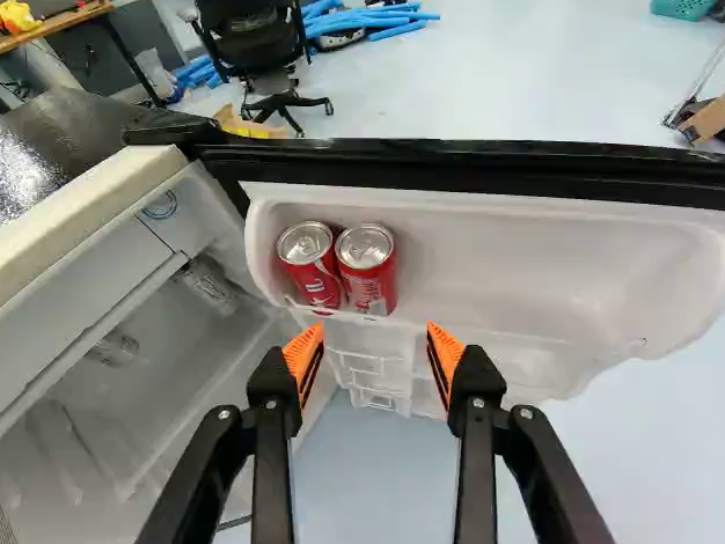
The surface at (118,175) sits 9.2 in from the camera.
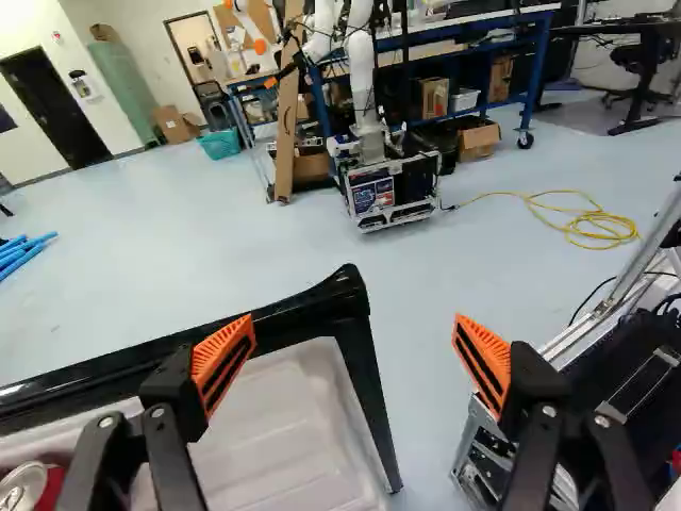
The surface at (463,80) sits 86.5 in from the camera.
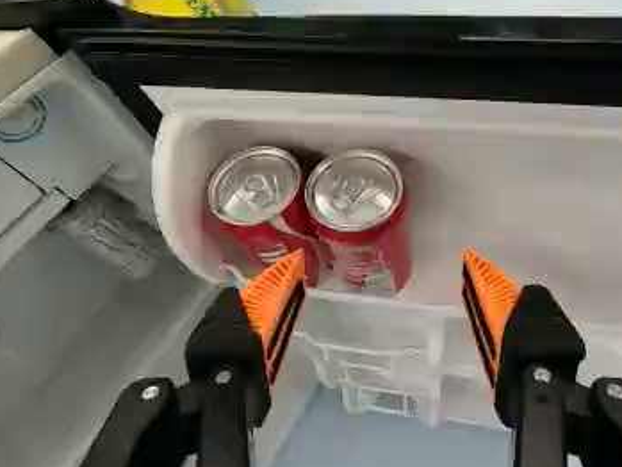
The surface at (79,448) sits 26.1 in from the camera.
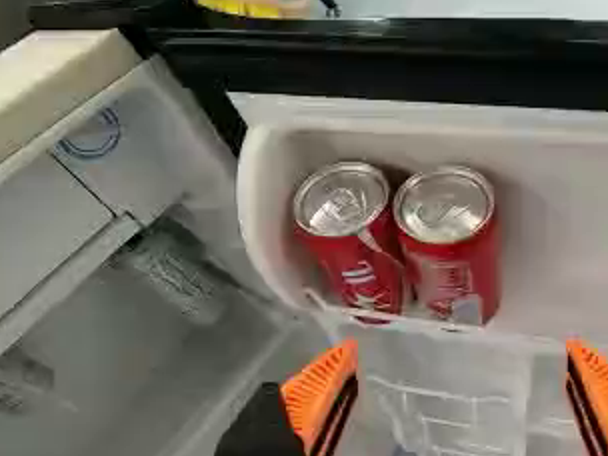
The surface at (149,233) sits 22.3 in from the camera.
